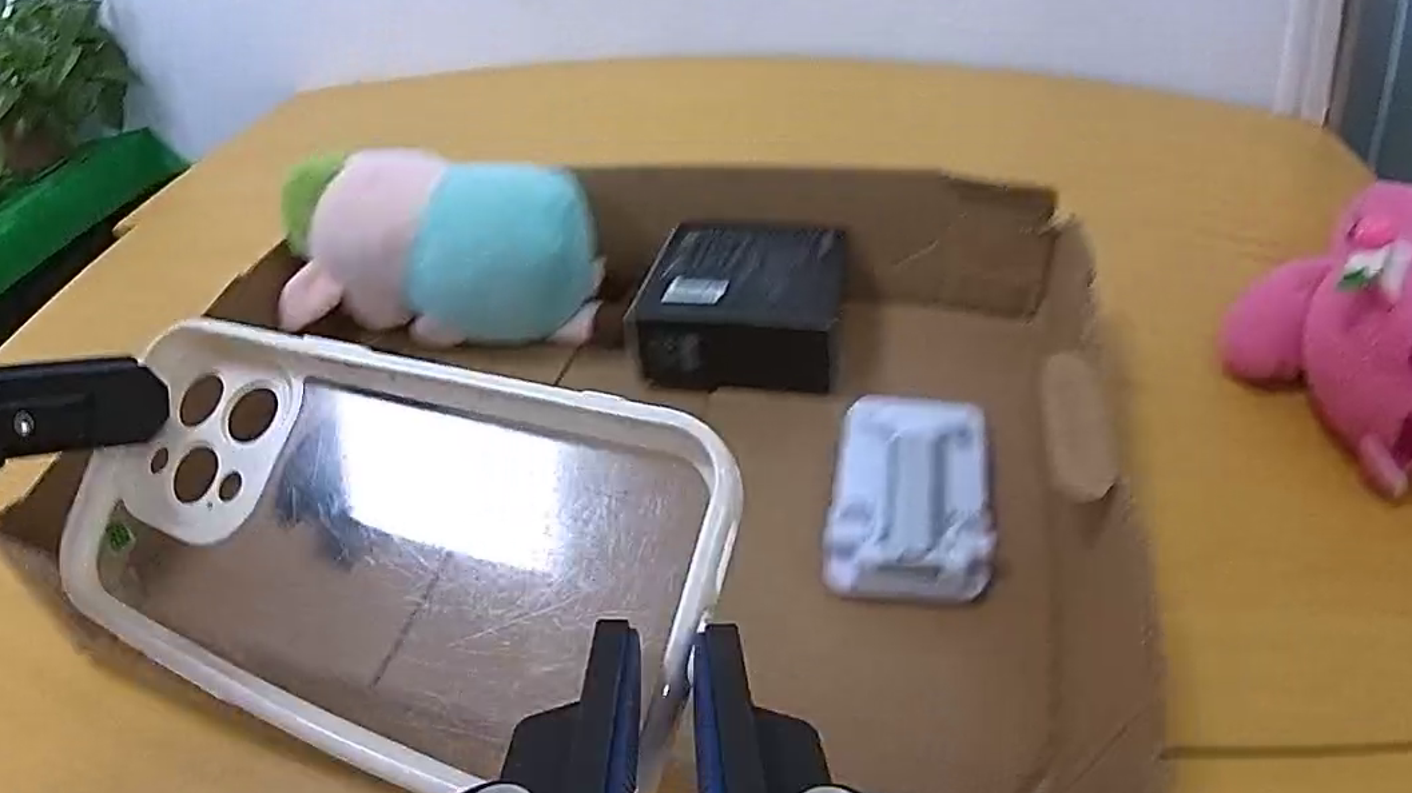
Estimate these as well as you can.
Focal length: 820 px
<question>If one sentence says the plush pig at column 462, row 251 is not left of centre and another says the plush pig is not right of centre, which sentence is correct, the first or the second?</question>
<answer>the second</answer>
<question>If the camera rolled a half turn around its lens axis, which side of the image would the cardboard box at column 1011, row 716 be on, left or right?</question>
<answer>left</answer>
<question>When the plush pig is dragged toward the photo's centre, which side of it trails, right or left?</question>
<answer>left</answer>
